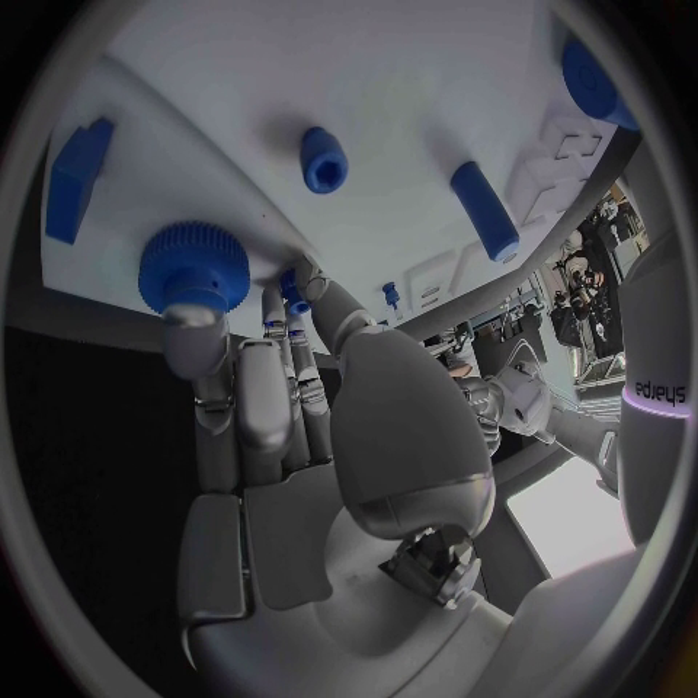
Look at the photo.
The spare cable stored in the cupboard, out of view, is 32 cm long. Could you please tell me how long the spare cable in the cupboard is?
The spare cable is 32 cm long.

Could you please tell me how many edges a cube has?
A cube has 12 edges.

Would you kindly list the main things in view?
In view are a grey robotic hand, a white panel with several blue parts on it, another robot arm and hand, a white robot body with a glowing ring, and a cluttered background.

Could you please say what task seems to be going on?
The robotic hand seems to be handling small blue parts at a white panel.

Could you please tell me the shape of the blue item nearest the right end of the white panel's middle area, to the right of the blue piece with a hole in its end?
A long cylinder

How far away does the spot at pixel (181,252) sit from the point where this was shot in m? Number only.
0.062

